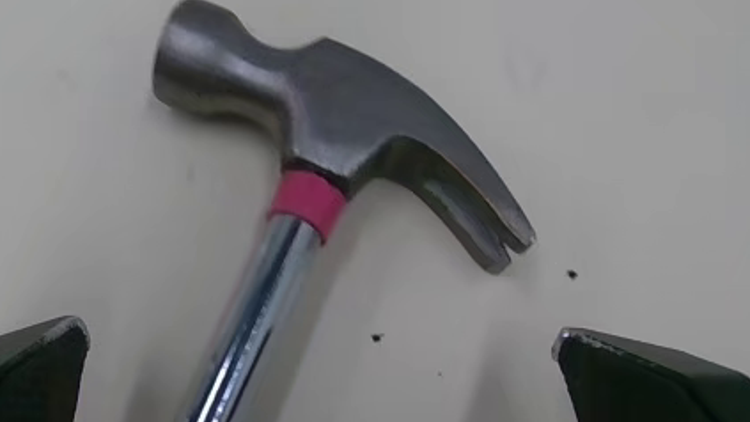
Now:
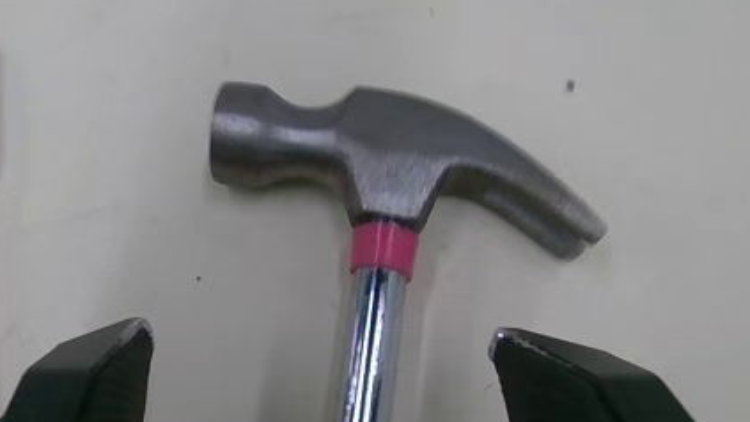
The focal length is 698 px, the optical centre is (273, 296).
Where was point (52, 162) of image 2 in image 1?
out of view
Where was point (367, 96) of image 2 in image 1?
moved
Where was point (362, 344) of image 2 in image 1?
moved
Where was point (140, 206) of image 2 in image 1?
hidden
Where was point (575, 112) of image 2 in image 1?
hidden
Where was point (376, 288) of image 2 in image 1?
moved
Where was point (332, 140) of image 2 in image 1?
moved
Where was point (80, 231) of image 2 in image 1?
out of view
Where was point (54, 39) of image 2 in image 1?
out of view
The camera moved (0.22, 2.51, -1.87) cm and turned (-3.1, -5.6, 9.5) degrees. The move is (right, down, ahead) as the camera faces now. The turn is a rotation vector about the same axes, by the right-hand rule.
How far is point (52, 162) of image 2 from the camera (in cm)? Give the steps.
Match in image 1: out of view, so can't triangulate
Estimated depth ≈ 14.7 cm
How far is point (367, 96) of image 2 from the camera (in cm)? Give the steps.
Match in image 1: it moved, so can't triangulate
Estimated depth ≈ 13.0 cm
